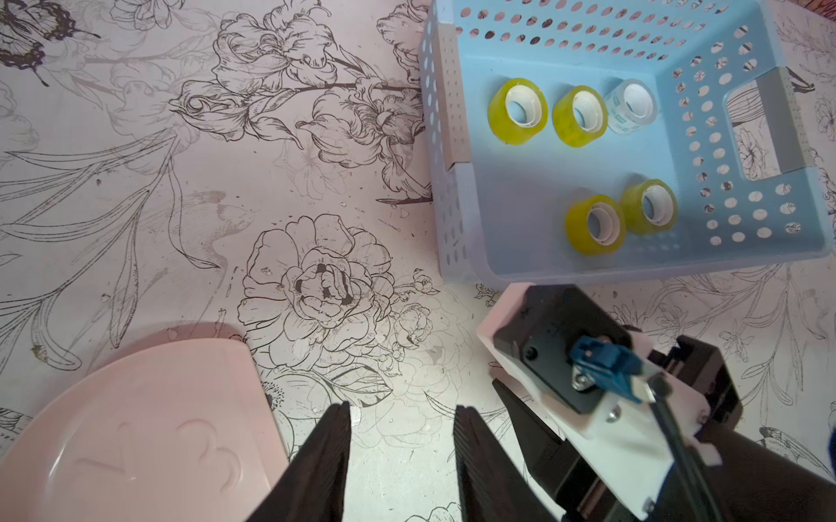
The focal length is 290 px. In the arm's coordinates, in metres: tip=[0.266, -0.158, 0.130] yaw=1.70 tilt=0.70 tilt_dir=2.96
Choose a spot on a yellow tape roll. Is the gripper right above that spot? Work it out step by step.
Yellow tape roll: at (518, 91)
Going straight down, the gripper lands at: (363, 364)
Gap right in the picture ≈ 0.126 m
Gap up in the picture ≈ 0.210 m
Picture right, in the arm's axes = (cos(yaw), sin(yaw)) = (cos(1.70), sin(1.70)) = (-0.129, 0.992)
Picture up, in the arm's axes = (-sin(yaw), cos(yaw)) = (-0.992, -0.129)
Move = gap right × picture right + gap up × picture up = 0.126 × (-0.129, 0.992) + 0.210 × (-0.992, -0.129) = (-0.225, 0.098) m
New position = tip + move = (0.266, -0.158) + (-0.225, 0.098) = (0.041, -0.060) m
Distance to move = √((-0.225)² + 0.098²) = 0.245 m
Lined up (within 0.02 m)? 0.245 ≥ 0.02, so no
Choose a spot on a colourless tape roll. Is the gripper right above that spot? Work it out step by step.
Colourless tape roll: at (631, 100)
Going straight down, the gripper lands at: (363, 364)
Gap right in the picture ≈ 0.261 m
Gap up in the picture ≈ 0.229 m
Picture right, in the arm's axes = (cos(yaw), sin(yaw)) = (cos(1.70), sin(1.70)) = (-0.129, 0.992)
Picture up, in the arm's axes = (-sin(yaw), cos(yaw)) = (-0.992, -0.129)
Move = gap right × picture right + gap up × picture up = 0.261 × (-0.129, 0.992) + 0.229 × (-0.992, -0.129) = (-0.261, 0.229) m
New position = tip + move = (0.266, -0.158) + (-0.261, 0.229) = (0.005, 0.071) m
Distance to move = √((-0.261)² + 0.229²) = 0.347 m
Lined up (within 0.02 m)? 0.347 ≥ 0.02, so no
